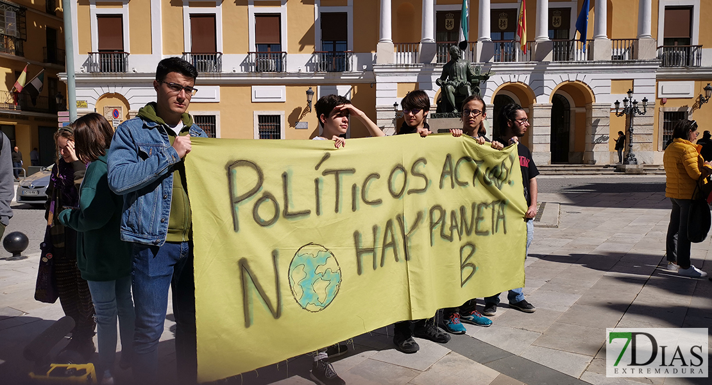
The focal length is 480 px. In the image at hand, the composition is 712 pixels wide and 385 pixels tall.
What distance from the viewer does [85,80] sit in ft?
79.3

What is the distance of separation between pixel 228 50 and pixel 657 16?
2256cm

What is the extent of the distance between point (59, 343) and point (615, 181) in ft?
61.9

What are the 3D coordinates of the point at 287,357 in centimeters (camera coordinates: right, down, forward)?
(-41, 98, 282)

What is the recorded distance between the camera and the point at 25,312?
14.6 ft

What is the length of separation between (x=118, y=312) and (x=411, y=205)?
200 cm

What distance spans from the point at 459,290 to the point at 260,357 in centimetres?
167

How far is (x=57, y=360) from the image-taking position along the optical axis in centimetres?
331

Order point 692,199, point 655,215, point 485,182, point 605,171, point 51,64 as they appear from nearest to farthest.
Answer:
point 485,182, point 692,199, point 655,215, point 605,171, point 51,64

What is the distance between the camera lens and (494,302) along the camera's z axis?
4.38m

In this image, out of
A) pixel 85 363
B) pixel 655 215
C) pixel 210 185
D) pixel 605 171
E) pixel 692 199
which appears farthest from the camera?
pixel 605 171

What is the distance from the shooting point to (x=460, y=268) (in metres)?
3.69

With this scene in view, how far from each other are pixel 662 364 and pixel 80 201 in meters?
3.80

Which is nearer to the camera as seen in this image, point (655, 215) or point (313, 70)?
point (655, 215)

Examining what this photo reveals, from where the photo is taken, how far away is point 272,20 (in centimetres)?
2464

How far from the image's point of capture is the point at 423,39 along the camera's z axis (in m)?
23.3

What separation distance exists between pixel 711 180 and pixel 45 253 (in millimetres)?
6436

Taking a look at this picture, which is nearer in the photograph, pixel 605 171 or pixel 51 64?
pixel 605 171

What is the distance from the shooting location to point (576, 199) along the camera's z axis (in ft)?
44.5

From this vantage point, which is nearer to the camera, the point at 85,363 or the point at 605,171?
the point at 85,363

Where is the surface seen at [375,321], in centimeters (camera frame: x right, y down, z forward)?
(13, 88, 322)

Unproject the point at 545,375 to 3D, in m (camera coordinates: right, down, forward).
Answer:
(1.23, 1.19, 3.09)

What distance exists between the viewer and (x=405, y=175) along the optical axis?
3.41 meters
